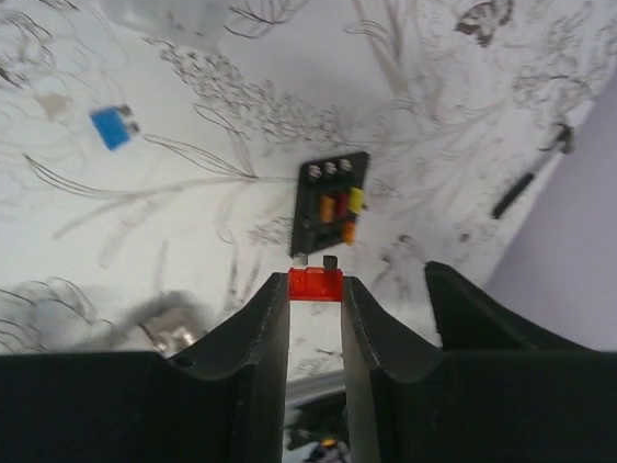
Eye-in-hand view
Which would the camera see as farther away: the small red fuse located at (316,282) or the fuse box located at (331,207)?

the fuse box

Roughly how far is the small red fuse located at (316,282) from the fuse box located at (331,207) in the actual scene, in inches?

6.7 in

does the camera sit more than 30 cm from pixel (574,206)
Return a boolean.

true

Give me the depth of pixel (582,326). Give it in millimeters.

626 mm

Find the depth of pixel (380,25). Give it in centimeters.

29.7 cm

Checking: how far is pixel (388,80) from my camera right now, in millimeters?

328 mm

